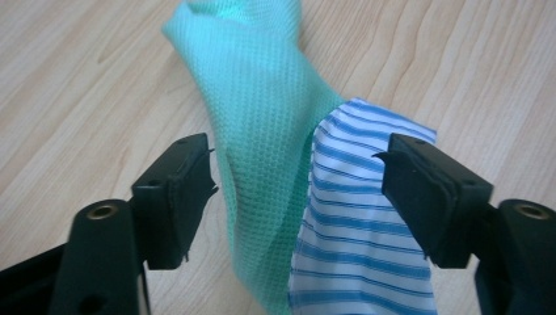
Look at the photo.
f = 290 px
(1) Please report the distance between the lens and the surface at 358,97.
Solution: Its depth is about 16.9 cm.
(2) How far are the surface at 358,97 and the surface at 272,150 from each other?
Solution: I'd say 7.7 cm.
(3) What's the spatial distance between the surface at 248,143 and the surface at 127,78?
Solution: Straight line: 13.1 cm.
(4) So how far is the surface at 71,108 from the surface at 28,124?
Solution: Just about 3.2 cm.
